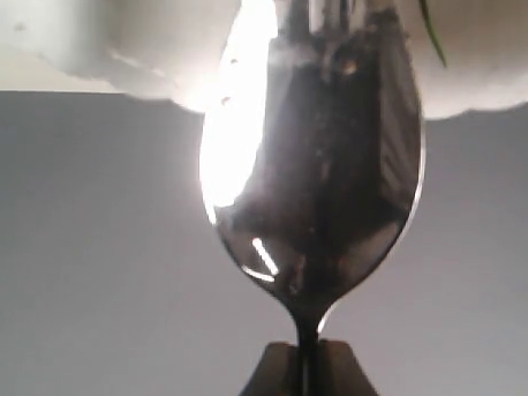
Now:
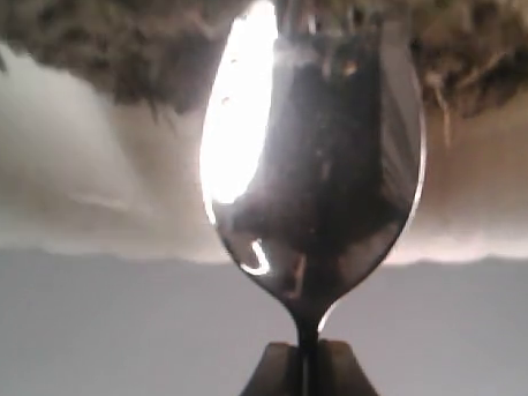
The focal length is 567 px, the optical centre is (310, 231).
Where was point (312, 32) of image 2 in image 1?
moved
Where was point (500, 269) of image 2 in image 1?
[527, 214]
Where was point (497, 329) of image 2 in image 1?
[524, 274]
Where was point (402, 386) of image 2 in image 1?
[429, 330]
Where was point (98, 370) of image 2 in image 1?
[133, 315]
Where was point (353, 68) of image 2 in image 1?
moved
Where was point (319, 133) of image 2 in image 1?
moved
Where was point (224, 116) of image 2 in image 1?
moved
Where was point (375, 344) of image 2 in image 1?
[401, 289]
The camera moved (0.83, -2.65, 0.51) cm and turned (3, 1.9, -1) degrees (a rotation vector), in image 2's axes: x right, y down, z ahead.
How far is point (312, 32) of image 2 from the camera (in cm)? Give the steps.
Match in image 1: it moved, so can't triangulate
Depth ≈ 9.9 cm
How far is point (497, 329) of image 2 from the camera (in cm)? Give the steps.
Match in image 1: (524, 274)
Lens distortion: small
Without the rotation = (524, 274) rotated by (-3, -1.9, 1) degrees = (503, 307)
Disparity in y = 307 - 329 = -22 px
Pixels from centre = 307 - 231 = 76 px
Depth = (focal length * move down - pixels from centre * move ahead) / disparity = (567 * (-2.65) - 76 * 0.51) / (-22) = (-1502.55 - 38.76) / (-22) = -1541.31 / (-22) = 70.1 cm
